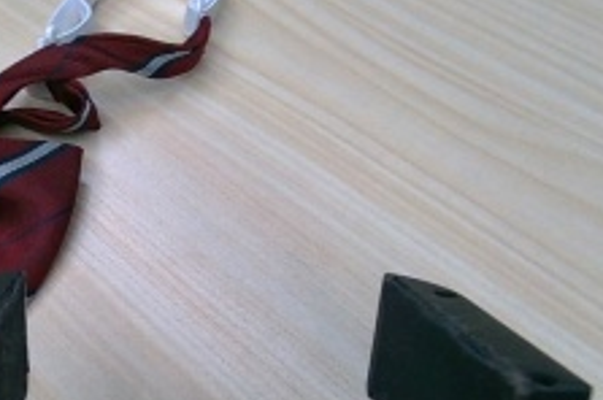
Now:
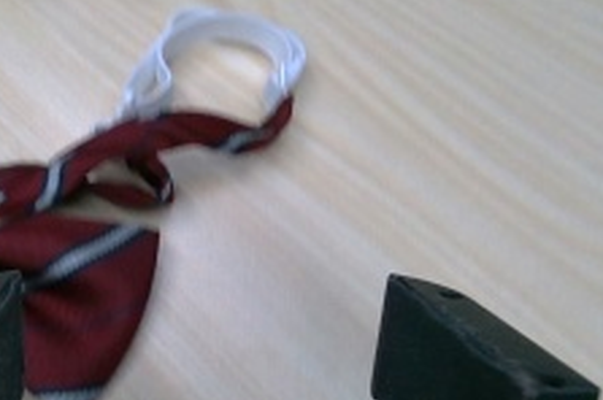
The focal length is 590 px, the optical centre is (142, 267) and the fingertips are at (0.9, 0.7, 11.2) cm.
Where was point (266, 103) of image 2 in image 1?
[187, 30]
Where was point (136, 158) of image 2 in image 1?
[55, 81]
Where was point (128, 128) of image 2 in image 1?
[47, 52]
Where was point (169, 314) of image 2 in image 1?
[95, 226]
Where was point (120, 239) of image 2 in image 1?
[41, 153]
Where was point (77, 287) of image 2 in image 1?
out of view
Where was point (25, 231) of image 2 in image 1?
out of view
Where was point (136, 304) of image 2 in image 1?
[60, 215]
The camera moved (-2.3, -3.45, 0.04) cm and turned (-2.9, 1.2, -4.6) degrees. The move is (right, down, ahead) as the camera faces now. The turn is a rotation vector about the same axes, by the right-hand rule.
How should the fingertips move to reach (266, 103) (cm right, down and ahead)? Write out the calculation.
Match in image 1: (187, 30)
Lens distortion: small
Without the rotation = (187, 30) rotated by (2.9, -1.2, 4.6) degrees = (196, -1)
Parallax in y = -1 - 103 = -104 px
Pixels from centre = -1 - 267 = -268 px
Depth = (focal length * move down - pixels from centre * move ahead) / parallax = (590 * (-3.45) - (-268) * 0.04) / (-104) = (-2035.5 - (-10.72)) / (-104) = -2024.78 / (-104) = 19.5 cm
Right of the camera = (x - centre x) * depth / focal length = (266 - 142) * 19.5 / 590 = 4.1 cm
Down from the camera = (y - centre y) * depth / focal length = (103 - 267) * 19.5 / 590 = -5.4 cm
Offset = (right, down, depth) - fingertips = (4.1, -5.4, 19.5) - (0.9, 0.7, 11.2) = (3.2, -6.1, 8.3) cm
Between the fingers? no
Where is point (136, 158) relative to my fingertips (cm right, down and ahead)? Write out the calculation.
Match in image 1: (55, 81)
Lens distortion: small
Without the rotation = (55, 81) rotated by (2.9, -1.2, 4.6) degrees = (57, 40)
Parallax in y = 40 - 158 = -118 px
Pixels from centre = 40 - 267 = -227 px
Depth = (focal length * move down - pixels from centre * move ahead) / parallax = (590 * (-3.45) - (-227) * 0.04) / (-118) = (-2035.5 - (-9.08)) / (-118) = -2026.42 / (-118) = 17.2 cm
Right of the camera = (x - centre x) * depth / focal length = (136 - 142) * 17.2 / 590 = -0.2 cm
Down from the camera = (y - centre y) * depth / focal length = (158 - 267) * 17.2 / 590 = -3.2 cm
Offset = (right, down, depth) - fingertips = (-0.2, -3.2, 17.2) - (0.9, 0.7, 11.2) = (-1.1, -3.9, 6.0) cm
Between the fingers? no
